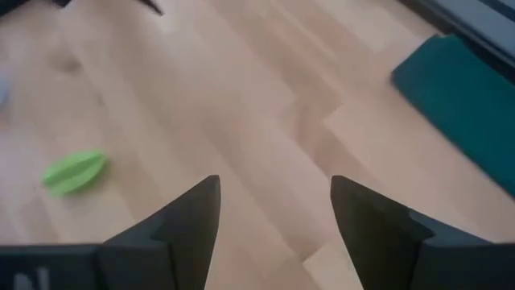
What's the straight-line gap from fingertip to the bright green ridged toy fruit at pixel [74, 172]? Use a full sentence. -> The bright green ridged toy fruit at pixel [74, 172] lies roughly 33.9 cm from the fingertips.
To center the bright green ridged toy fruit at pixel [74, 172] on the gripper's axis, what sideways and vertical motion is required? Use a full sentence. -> The alignment correction needed for the bright green ridged toy fruit at pixel [74, 172] in the gripper's frame is 24.9 cm to the left and 9.8 cm down.
